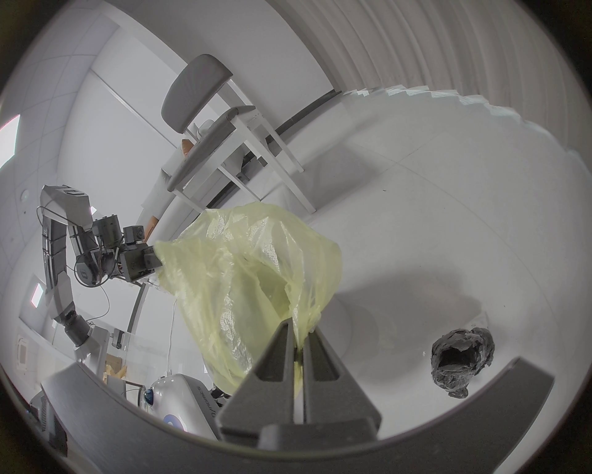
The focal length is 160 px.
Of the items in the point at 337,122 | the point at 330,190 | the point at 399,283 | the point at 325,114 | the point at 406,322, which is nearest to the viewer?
the point at 406,322

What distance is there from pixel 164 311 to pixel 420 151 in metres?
1.99

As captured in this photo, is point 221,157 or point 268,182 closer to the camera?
point 221,157

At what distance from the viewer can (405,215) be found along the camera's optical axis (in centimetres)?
37.3

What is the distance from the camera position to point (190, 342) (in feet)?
2.13

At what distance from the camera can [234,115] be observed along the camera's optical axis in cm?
34.0

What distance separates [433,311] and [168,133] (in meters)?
2.64

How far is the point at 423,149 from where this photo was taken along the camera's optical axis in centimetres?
43.3

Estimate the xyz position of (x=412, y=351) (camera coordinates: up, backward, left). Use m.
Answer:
(-0.217, -0.216, -0.223)

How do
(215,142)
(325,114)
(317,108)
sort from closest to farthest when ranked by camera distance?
(215,142) < (325,114) < (317,108)

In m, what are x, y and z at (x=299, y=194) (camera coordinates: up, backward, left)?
(0.150, -0.554, -0.014)

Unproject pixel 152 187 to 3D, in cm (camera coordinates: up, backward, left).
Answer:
(71.0, -172.7, 202.5)

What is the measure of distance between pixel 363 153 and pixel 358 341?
27.70 inches

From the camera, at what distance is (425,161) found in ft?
1.34

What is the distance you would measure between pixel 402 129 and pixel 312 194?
0.53 m

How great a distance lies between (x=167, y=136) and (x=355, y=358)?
2.60 m

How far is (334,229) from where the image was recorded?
504 mm

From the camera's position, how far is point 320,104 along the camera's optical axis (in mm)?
1660

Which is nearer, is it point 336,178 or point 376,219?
point 376,219

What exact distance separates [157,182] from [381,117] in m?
2.37

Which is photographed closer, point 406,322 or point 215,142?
point 406,322

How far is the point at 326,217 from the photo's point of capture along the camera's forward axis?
0.56 meters

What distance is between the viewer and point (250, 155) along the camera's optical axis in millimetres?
1809
